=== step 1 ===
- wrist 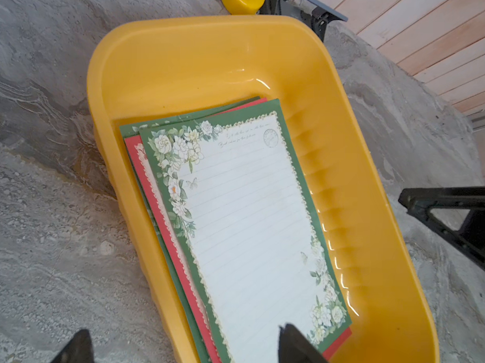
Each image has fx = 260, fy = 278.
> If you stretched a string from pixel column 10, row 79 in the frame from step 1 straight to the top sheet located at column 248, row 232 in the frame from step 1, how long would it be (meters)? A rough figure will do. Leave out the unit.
0.22
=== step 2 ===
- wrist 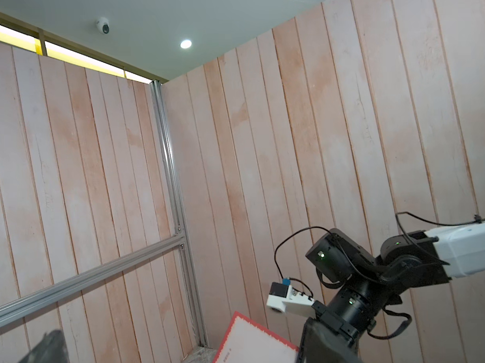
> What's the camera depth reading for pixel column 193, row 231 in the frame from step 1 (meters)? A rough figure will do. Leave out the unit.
0.21
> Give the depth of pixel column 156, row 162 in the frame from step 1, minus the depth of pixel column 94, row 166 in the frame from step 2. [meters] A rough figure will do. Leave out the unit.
-0.48
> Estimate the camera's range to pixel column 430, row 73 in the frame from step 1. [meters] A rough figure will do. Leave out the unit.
0.64
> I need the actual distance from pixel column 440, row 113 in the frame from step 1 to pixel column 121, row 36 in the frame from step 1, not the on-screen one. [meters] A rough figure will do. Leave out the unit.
0.68
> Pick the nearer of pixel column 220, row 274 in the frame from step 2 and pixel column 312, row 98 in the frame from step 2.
pixel column 312, row 98 in the frame from step 2
